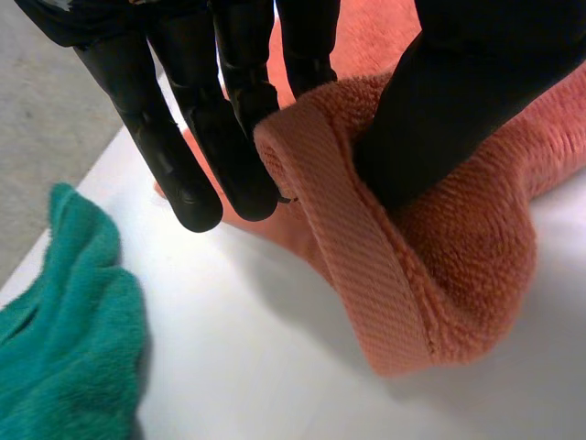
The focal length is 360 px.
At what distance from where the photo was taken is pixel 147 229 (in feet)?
0.931

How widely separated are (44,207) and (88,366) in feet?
1.465

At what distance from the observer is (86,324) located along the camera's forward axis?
21.9cm

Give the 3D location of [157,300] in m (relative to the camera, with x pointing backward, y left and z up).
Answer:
(-0.222, 0.084, -0.048)

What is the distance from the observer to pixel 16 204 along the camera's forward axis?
0.500m

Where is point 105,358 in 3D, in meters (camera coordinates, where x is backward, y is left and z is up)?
(-0.179, 0.095, -0.068)

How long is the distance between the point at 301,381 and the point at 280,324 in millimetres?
27

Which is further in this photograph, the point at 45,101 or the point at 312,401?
the point at 45,101

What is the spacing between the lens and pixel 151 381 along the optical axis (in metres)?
0.185

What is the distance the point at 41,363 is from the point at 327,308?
0.182 metres

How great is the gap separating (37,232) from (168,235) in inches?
15.33

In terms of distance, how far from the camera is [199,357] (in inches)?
6.84

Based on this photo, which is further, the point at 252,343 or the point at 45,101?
the point at 45,101

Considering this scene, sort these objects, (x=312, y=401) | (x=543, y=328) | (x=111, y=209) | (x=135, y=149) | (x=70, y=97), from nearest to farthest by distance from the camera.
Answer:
(x=543, y=328) → (x=312, y=401) → (x=111, y=209) → (x=135, y=149) → (x=70, y=97)

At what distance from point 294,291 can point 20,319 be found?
0.739ft

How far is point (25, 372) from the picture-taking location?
212 mm

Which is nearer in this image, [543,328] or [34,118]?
[543,328]

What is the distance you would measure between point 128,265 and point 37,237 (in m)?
0.357

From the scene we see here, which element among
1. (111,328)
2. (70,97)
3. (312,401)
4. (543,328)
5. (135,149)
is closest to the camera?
(543,328)

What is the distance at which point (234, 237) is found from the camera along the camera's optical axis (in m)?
0.209

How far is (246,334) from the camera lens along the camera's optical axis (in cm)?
16.3

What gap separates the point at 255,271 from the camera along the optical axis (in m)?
0.183

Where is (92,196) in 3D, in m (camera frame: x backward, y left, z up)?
(-0.450, 0.254, 0.033)
